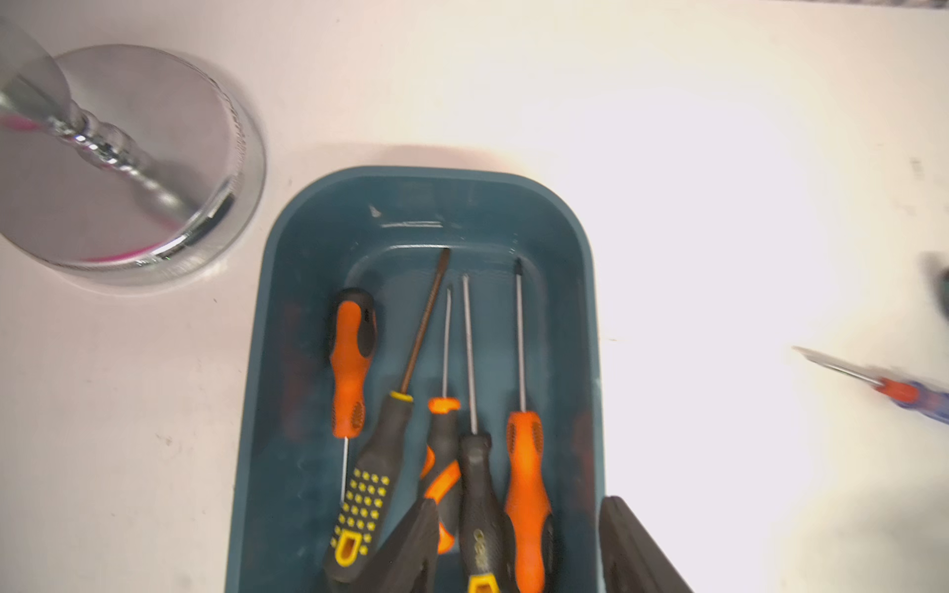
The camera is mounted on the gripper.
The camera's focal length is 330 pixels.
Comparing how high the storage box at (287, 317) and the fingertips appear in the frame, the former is higher.
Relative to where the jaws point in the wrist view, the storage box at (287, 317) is 0.8 cm up.
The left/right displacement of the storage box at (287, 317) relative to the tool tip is 11.1 cm left.
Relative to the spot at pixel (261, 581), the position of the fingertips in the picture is higher.
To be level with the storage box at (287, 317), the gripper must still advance 9.2 cm.
